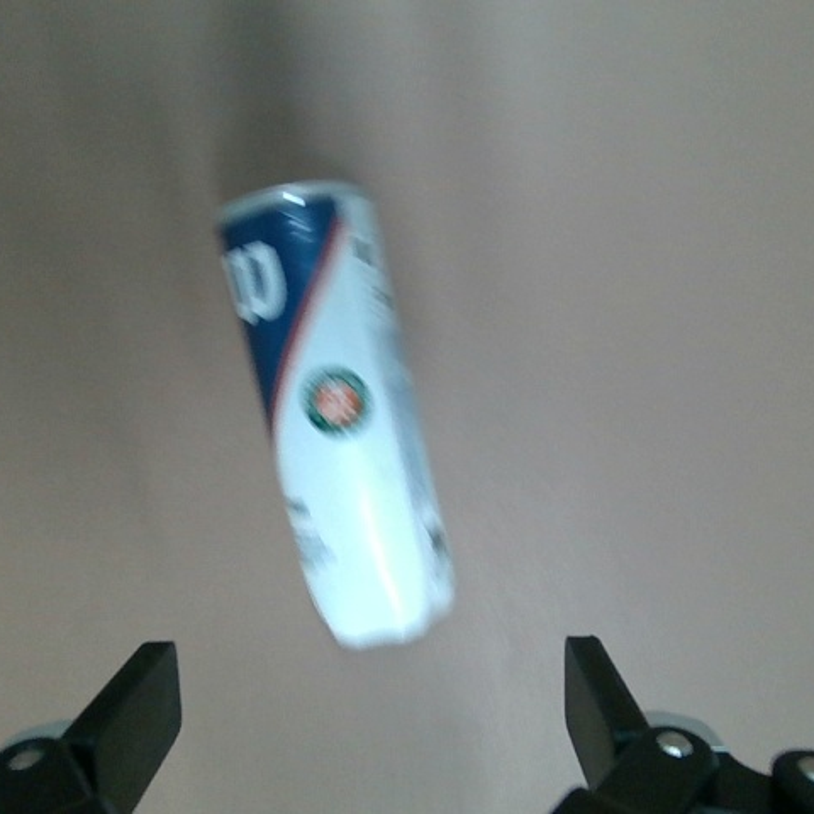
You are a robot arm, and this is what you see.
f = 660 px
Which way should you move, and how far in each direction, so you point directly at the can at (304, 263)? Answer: left by 3.1 cm / up by 10.5 cm
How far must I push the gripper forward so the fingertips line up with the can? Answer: 10.3 cm
